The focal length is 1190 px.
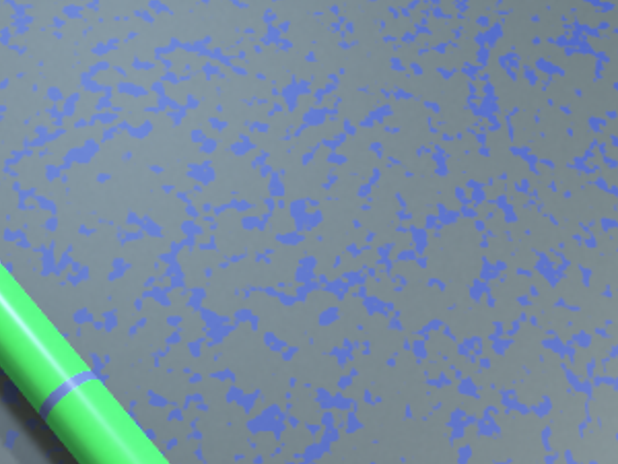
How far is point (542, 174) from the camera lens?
193 mm

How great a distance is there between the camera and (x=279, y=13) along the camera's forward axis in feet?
0.66

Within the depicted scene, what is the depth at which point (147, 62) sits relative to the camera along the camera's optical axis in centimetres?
19.3

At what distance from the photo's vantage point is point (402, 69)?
0.656 ft

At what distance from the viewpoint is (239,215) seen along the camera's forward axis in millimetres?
181

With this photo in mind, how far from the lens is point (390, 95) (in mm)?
197

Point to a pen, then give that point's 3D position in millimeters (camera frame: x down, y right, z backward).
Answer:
[116, 452], at (28, -24, -152)

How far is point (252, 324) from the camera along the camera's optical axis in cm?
17.3
